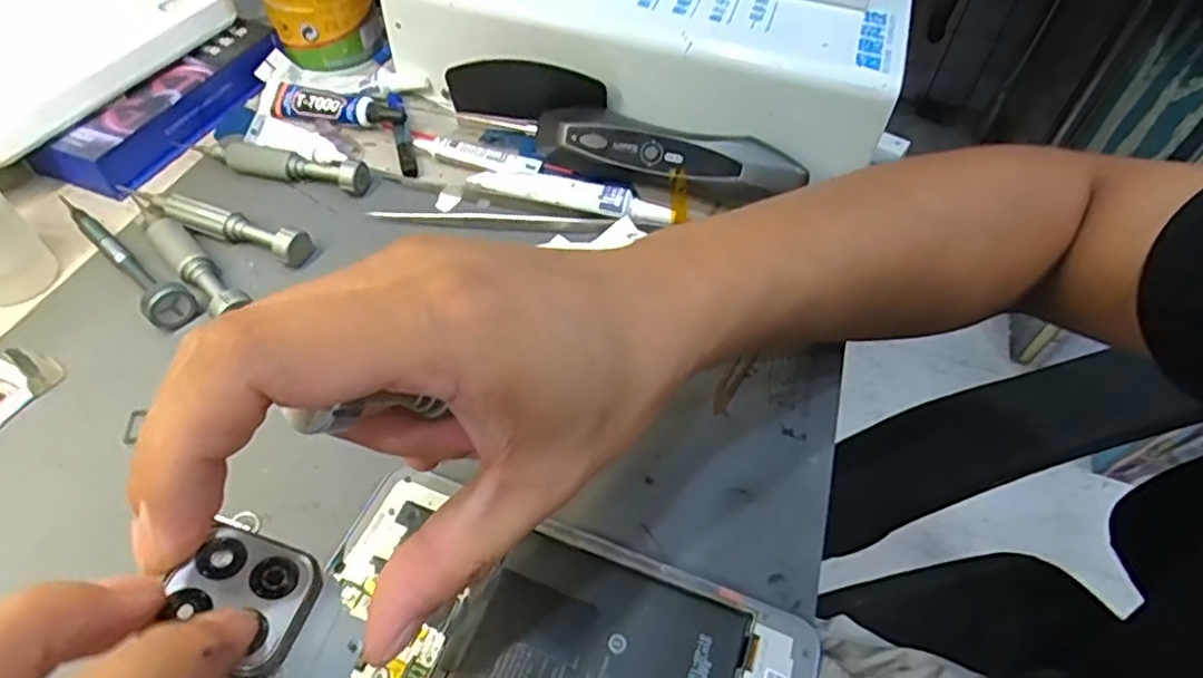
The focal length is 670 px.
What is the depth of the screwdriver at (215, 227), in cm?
32.4
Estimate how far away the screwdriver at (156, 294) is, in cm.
31.0
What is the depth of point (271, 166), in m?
0.34
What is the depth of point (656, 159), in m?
0.34
